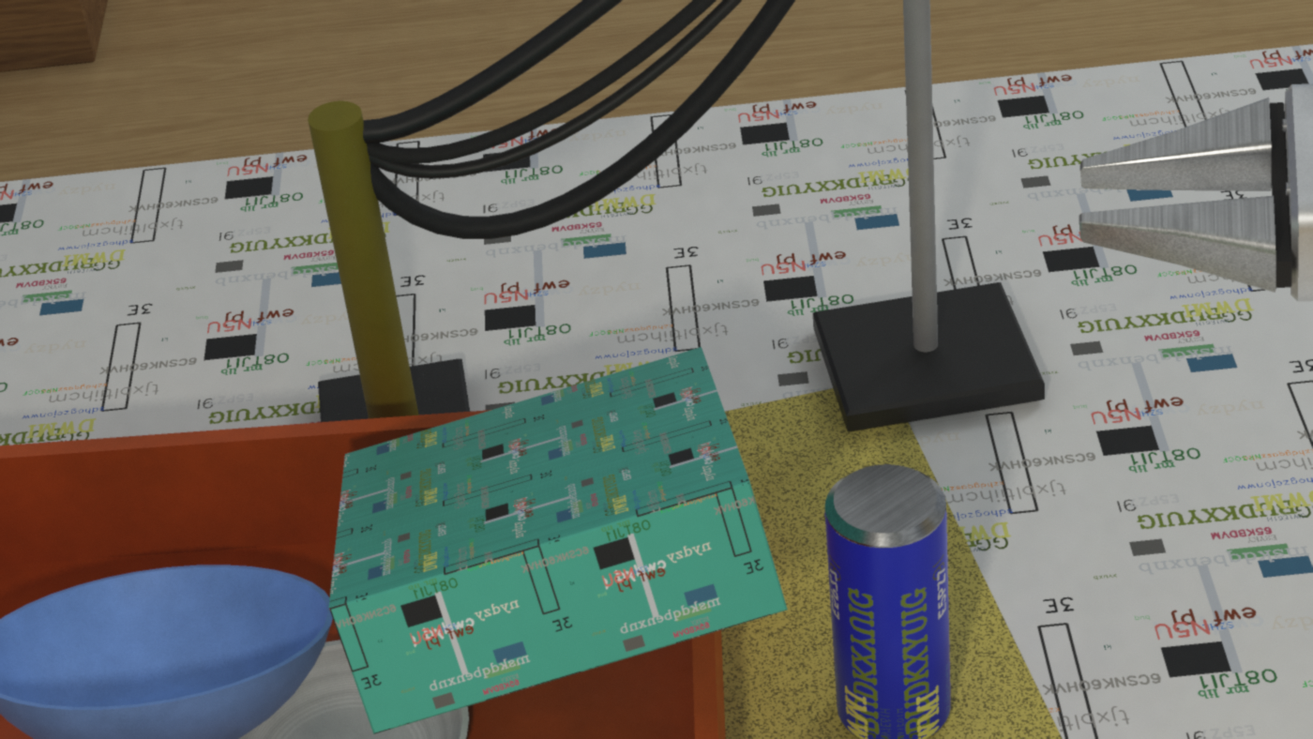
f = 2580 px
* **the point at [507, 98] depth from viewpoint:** 3.14 metres
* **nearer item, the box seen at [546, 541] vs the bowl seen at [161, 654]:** the box
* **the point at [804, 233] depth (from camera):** 1.51 metres
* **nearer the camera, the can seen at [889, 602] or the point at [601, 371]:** the can seen at [889, 602]
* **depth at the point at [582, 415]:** 1.18 metres
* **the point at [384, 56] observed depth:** 3.24 metres
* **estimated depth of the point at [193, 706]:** 1.11 metres
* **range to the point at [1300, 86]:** 1.01 metres
